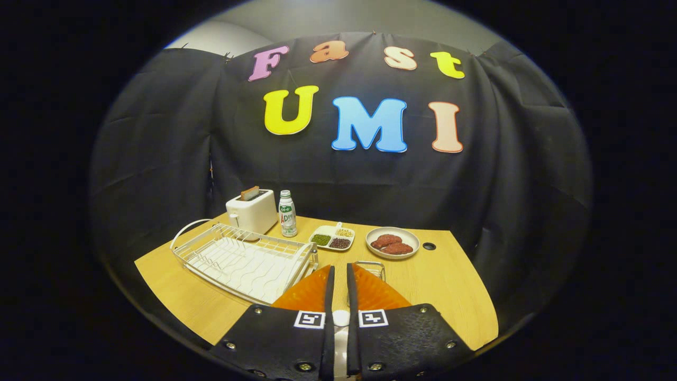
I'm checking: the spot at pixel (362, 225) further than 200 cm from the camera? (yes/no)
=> no
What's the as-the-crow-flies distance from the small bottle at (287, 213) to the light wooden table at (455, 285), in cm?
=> 60.6 cm
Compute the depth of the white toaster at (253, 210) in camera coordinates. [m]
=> 0.532 m
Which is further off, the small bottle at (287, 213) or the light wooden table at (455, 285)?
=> the small bottle
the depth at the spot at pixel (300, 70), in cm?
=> 62.6 cm
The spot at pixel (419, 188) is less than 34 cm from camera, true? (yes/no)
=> no
